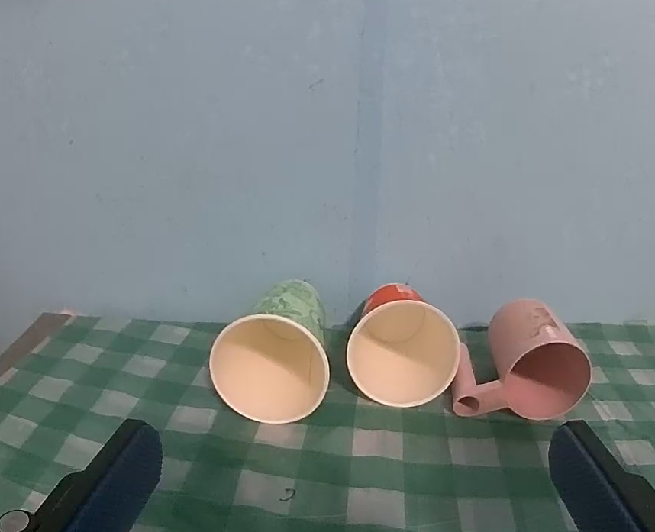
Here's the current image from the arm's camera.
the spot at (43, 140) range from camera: 41 centimeters.
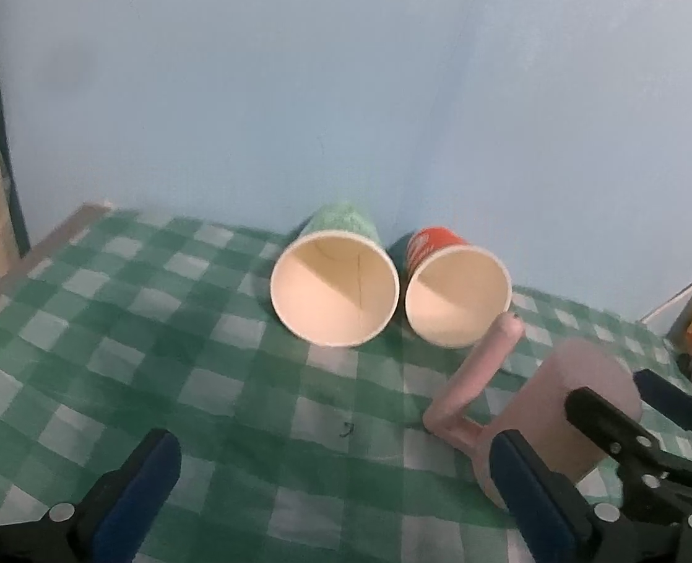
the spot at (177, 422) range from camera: 19 centimeters.
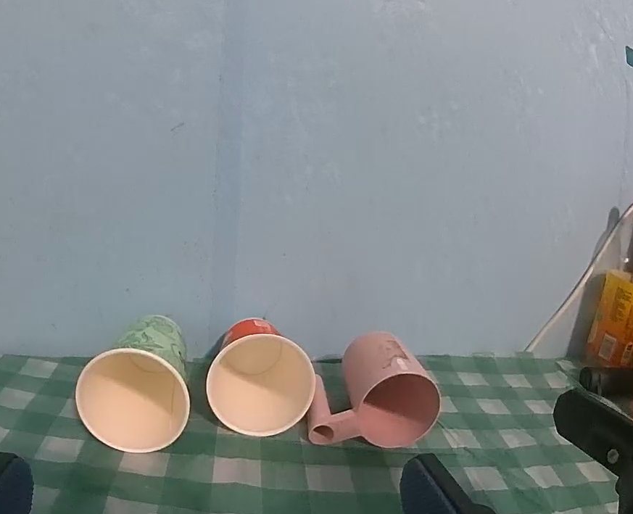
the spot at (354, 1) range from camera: 40 centimeters.
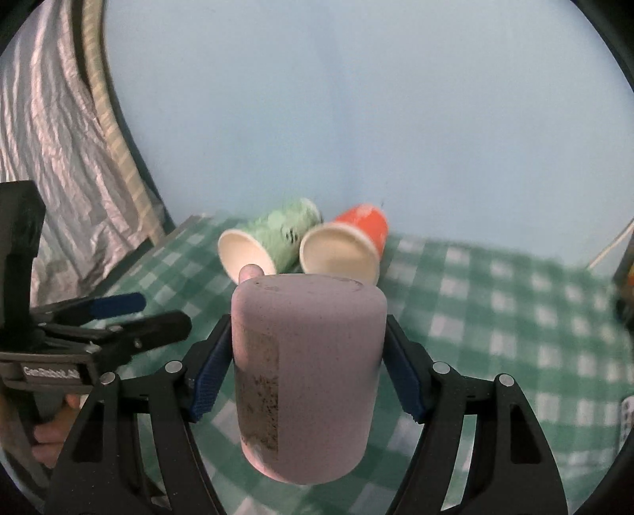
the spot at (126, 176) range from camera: 44 centimeters.
